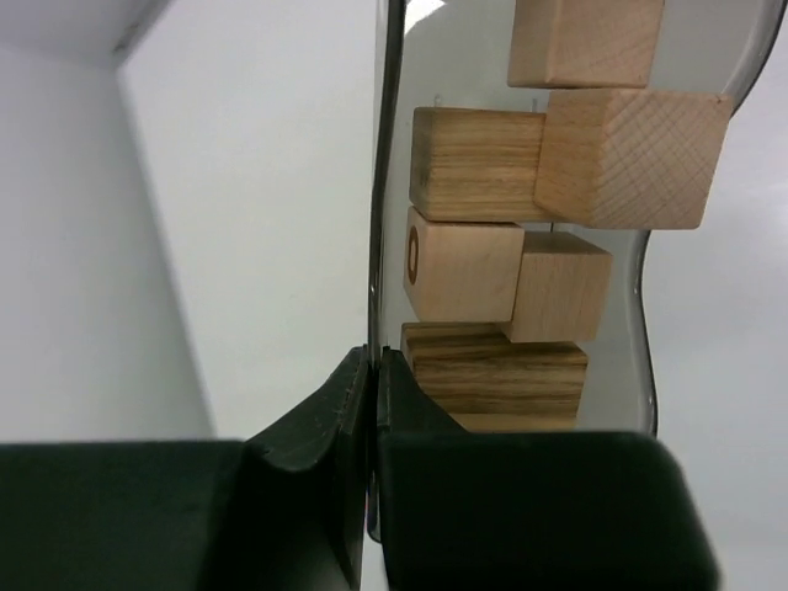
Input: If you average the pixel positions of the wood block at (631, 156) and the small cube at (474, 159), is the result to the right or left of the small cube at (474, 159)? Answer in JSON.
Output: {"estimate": "right"}
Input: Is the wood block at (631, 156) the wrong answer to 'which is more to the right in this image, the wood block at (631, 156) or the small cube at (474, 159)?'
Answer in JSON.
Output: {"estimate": "no"}
